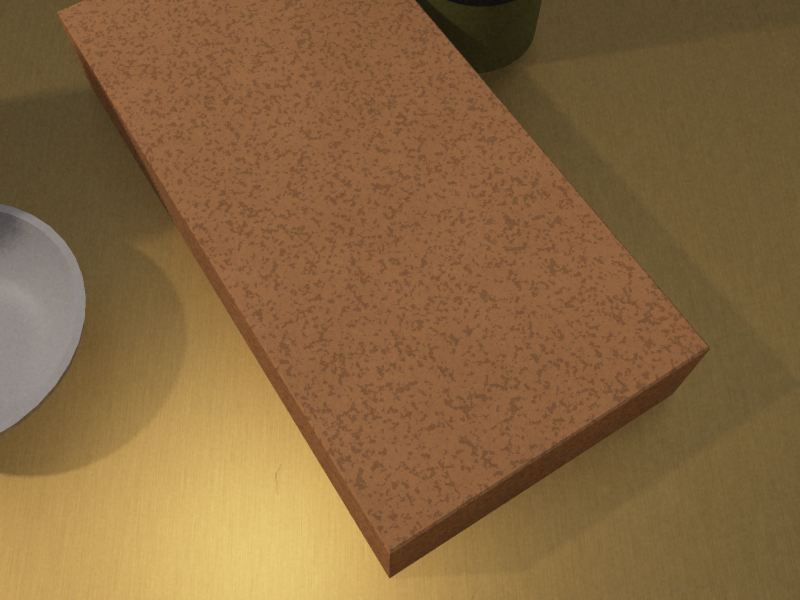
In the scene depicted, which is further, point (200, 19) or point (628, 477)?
point (200, 19)

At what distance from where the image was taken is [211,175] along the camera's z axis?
315 millimetres

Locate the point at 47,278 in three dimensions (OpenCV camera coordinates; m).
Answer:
(-0.130, -0.008, 0.332)

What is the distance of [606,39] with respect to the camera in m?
0.40

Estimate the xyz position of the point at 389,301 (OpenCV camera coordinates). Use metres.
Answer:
(-0.003, 0.000, 0.294)

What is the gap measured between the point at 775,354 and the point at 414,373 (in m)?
0.15

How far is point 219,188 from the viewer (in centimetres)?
31.3

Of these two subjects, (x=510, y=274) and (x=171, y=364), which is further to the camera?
(x=171, y=364)

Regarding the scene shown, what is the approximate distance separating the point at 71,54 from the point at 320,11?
122 mm

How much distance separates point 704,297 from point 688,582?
108mm

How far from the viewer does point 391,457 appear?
271 mm

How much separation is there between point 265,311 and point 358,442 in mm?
54

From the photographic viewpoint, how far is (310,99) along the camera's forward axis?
0.33 m

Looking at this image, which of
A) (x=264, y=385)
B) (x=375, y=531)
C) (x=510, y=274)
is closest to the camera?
(x=375, y=531)

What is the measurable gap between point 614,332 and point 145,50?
0.663ft

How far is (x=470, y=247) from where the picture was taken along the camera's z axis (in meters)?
0.30

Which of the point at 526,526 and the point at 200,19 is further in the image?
the point at 200,19

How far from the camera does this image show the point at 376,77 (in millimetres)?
335

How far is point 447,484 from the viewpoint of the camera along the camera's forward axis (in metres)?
0.27

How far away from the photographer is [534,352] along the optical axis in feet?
0.94

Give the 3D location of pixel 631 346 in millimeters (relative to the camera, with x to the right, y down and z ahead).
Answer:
(74, 15, 288)

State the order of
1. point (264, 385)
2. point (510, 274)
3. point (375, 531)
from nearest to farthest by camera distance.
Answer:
point (375, 531)
point (510, 274)
point (264, 385)

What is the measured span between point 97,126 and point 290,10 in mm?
98
